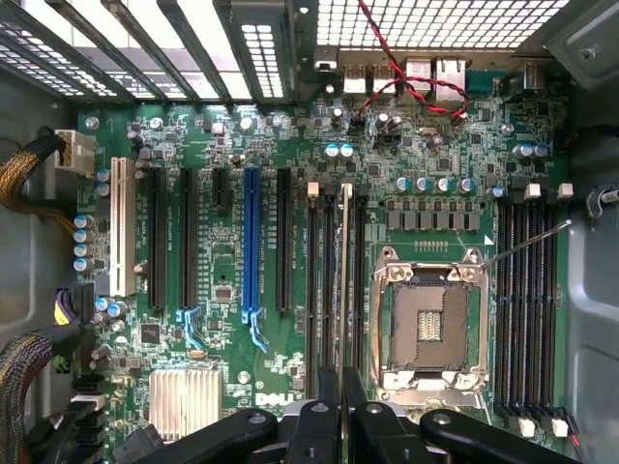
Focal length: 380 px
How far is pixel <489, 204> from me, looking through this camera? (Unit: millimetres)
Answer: 249 millimetres
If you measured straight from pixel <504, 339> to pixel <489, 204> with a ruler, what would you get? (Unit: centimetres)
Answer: 8.9 centimetres
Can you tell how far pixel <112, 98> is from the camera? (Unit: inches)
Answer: 9.4 inches
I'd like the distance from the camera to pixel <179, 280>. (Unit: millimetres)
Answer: 245 millimetres
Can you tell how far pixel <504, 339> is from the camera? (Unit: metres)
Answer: 0.247 metres
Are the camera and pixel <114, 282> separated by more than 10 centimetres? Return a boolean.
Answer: True
